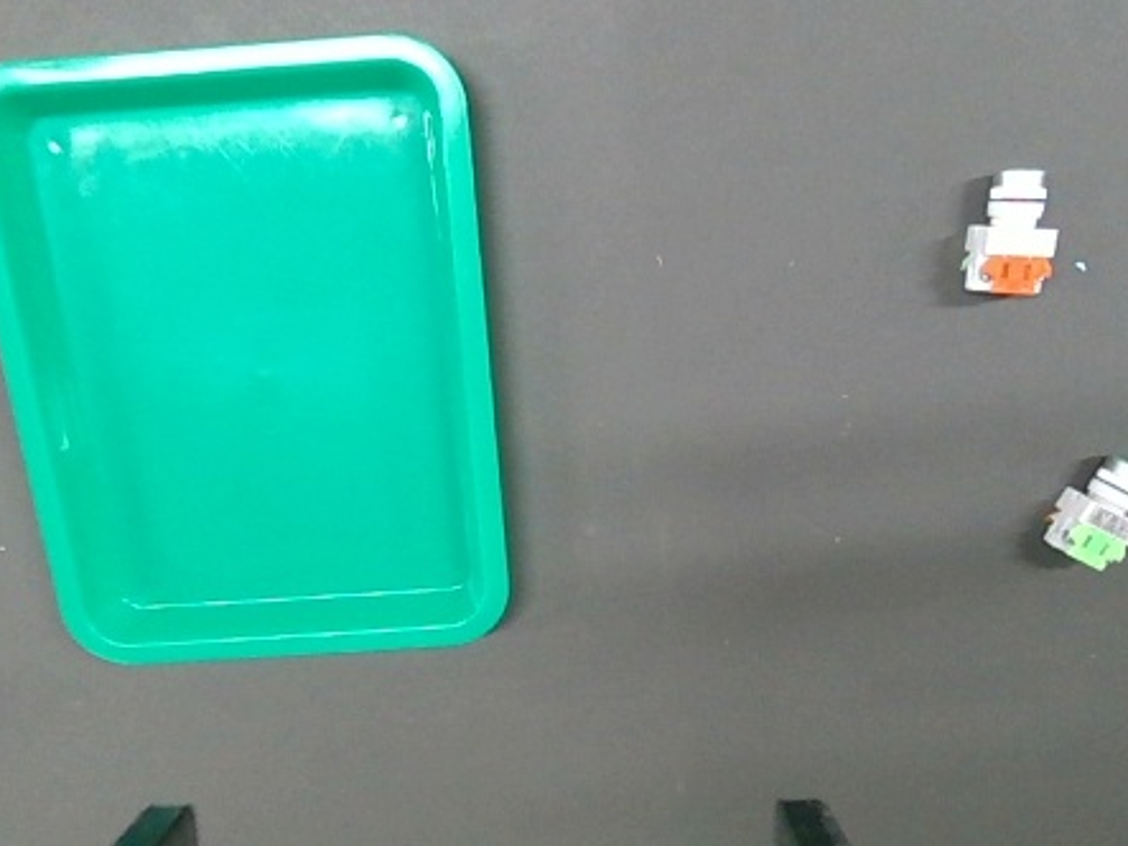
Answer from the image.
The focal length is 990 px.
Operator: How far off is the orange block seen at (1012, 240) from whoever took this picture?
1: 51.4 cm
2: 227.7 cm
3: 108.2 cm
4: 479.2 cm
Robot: 1
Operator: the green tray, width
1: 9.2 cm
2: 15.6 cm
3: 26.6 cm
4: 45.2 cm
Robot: 3
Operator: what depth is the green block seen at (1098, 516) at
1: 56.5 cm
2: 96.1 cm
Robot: 1
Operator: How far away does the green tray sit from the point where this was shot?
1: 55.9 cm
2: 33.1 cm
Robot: 1
